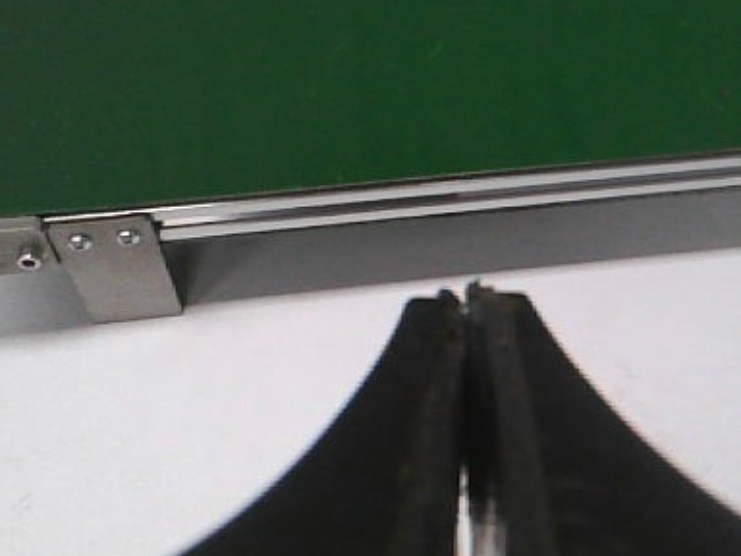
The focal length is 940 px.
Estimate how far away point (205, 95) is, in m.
0.35
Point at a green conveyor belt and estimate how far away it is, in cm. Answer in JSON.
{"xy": [105, 66], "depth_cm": 36.0}
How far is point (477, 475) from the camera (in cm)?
10.6
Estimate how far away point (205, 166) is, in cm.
33.4
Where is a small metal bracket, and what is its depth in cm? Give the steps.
Pixel: (109, 255)
Opposite edges: (73, 280), (161, 251)
Apparent span = √((161 - 73)² + (280 - 251)²) = 93 px
Real span ≈ 3.5 cm
Distance from the camera = focal length × real span / apparent span = 940 × 3.5 / 93 = 35.4 cm
